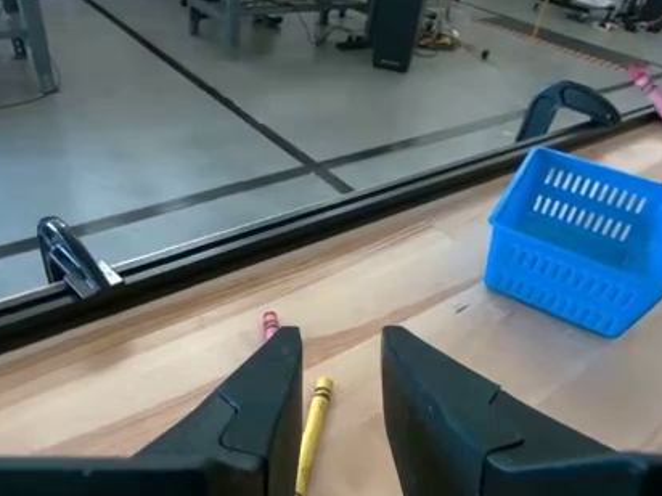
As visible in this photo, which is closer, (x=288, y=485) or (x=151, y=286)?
(x=288, y=485)

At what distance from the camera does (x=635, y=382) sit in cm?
32.4

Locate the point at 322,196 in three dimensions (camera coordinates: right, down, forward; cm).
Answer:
(-4.0, -21.1, 216.2)

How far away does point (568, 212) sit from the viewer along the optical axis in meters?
0.453

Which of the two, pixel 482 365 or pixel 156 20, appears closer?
pixel 482 365

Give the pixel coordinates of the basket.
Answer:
(584, 241)

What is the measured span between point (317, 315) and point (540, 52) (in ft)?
15.641

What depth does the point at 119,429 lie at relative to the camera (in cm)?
24.8

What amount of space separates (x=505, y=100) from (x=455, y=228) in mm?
3281

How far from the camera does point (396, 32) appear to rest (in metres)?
3.556

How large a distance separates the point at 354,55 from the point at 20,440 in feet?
12.712

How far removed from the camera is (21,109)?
2452 millimetres

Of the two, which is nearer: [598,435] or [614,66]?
[598,435]

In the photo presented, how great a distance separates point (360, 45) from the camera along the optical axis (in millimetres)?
3971

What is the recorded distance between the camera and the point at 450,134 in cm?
288.5

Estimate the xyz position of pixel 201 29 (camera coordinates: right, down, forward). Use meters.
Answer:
(-0.975, -1.641, 3.887)

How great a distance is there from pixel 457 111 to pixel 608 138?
265.0 centimetres

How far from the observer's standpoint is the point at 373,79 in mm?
3437
